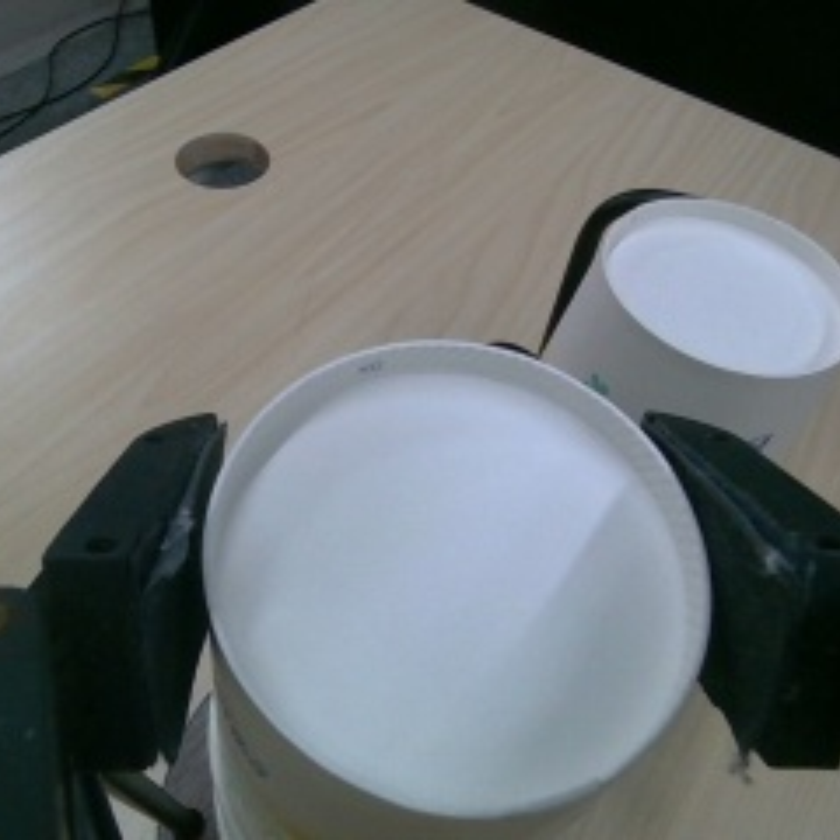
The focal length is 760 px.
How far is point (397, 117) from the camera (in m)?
0.437
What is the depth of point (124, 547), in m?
0.070
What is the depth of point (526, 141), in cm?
42.9
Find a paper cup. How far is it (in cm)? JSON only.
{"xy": [708, 327], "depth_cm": 14.9}
